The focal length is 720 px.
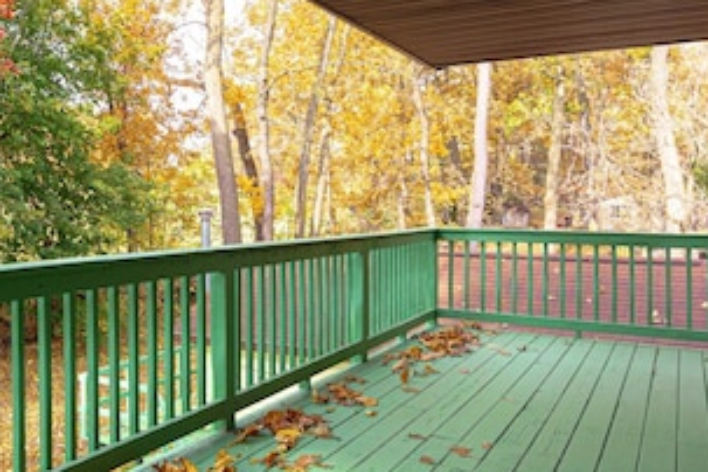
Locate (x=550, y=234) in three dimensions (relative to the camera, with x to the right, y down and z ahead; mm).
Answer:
(1673, -28, 6864)

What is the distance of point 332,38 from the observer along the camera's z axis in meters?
15.2

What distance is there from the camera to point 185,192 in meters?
14.7

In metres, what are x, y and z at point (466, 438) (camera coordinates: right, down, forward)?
(0.53, 1.00, 3.84)

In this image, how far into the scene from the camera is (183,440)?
3577 millimetres

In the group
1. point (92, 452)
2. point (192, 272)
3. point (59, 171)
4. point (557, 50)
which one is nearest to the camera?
point (92, 452)

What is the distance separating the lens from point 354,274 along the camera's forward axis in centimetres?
509

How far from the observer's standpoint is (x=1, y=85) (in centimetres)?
928

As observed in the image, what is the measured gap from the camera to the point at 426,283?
679 cm

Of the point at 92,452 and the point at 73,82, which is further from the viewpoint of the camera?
the point at 73,82

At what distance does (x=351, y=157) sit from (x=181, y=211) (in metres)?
6.29

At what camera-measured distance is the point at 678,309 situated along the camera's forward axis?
753cm

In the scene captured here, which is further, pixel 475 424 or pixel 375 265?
pixel 375 265

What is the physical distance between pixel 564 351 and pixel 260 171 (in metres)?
9.94

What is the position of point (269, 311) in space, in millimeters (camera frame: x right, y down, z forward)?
(-490, 424, 4064)

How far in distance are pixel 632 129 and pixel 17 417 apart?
21.0 meters

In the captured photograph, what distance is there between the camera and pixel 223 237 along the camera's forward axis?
12128 millimetres

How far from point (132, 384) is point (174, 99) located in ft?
37.9

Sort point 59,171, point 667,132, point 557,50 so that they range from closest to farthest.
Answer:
point 557,50 < point 59,171 < point 667,132

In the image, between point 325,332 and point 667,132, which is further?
point 667,132

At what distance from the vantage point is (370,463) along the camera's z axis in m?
3.37

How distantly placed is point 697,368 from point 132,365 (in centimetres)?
436

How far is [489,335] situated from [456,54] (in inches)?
98.6
